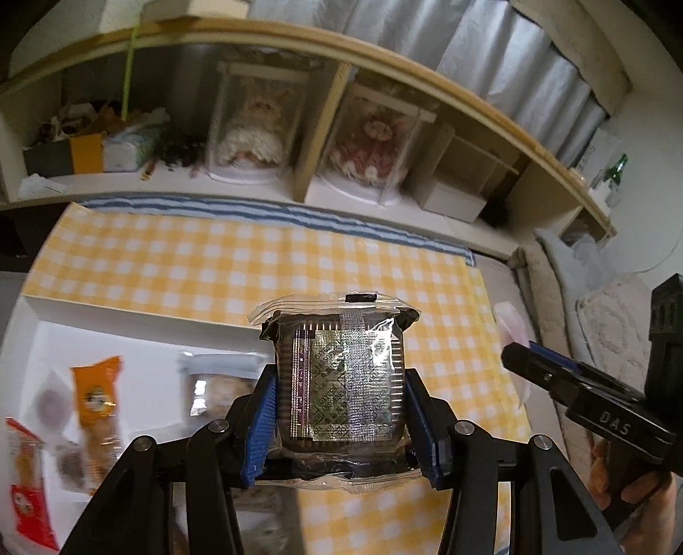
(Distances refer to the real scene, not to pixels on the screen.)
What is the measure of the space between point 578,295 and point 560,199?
0.315 m

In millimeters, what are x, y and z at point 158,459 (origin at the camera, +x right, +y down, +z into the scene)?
(-58, 55, 62)

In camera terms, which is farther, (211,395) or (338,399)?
(211,395)

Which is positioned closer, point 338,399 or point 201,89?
point 338,399

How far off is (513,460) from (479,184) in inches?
25.19

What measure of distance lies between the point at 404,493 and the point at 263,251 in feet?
1.032

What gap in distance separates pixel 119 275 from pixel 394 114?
0.462 meters

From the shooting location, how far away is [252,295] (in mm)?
299

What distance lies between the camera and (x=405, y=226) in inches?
19.10

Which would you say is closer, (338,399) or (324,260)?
(338,399)

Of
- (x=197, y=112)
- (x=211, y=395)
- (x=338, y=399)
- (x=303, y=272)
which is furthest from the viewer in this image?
(x=197, y=112)

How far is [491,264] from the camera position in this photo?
0.541 meters

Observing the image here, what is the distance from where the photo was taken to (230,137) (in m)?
0.372

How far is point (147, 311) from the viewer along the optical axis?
24.2 cm

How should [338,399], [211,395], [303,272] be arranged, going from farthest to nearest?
[303,272] > [211,395] > [338,399]

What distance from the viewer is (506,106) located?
0.554 m

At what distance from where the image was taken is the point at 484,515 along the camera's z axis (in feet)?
0.139

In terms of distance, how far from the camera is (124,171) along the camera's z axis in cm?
36.5

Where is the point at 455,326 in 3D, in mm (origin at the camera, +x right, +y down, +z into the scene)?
(160, 67, 374)

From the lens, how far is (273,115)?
380 millimetres

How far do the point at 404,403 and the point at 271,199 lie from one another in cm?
37.5

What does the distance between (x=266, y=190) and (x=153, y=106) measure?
0.381 metres

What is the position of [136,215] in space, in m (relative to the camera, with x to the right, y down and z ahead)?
(-0.274, -0.090, 0.304)
